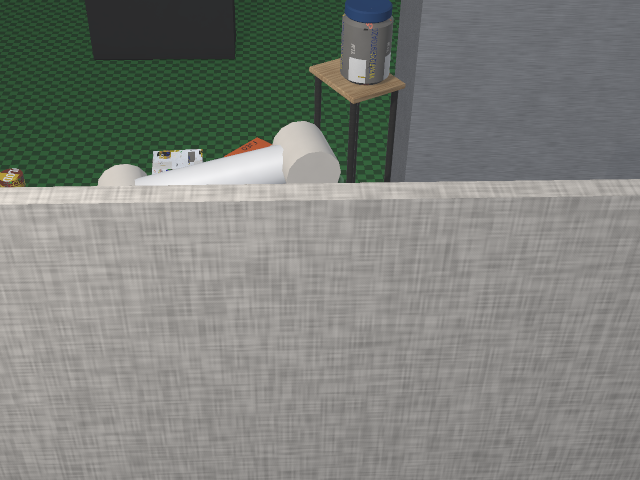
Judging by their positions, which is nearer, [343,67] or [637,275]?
[637,275]

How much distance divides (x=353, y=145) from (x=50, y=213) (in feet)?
2.010

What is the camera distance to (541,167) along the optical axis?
2.336m

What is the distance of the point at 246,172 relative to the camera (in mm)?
962

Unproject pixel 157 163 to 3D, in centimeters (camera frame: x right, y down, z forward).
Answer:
(-22.0, -10.4, 114.9)

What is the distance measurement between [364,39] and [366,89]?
0.220ft

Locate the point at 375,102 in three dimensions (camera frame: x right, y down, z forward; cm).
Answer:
(20.4, -50.7, 312.4)

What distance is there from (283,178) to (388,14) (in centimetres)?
26.0

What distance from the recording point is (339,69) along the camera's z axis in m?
1.135

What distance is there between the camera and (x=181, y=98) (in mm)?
3115

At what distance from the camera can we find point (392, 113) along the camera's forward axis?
1137 mm

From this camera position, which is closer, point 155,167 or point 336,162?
point 336,162

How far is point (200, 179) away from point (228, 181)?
33 millimetres

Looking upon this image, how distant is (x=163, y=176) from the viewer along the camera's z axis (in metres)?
0.985

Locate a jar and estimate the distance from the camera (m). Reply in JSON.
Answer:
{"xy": [366, 41], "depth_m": 1.058}

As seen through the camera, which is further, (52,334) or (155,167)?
(155,167)

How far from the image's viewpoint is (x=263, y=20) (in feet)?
12.036

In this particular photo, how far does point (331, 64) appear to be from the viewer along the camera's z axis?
1146mm
